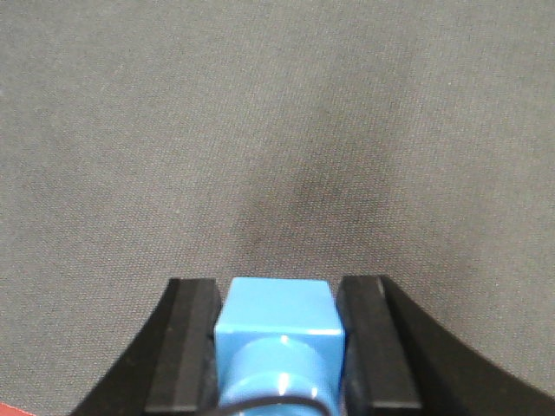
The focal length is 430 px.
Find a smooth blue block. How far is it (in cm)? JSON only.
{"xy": [280, 334], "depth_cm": 9.0}
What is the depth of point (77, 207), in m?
0.292
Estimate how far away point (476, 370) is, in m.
0.073
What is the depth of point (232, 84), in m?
0.307
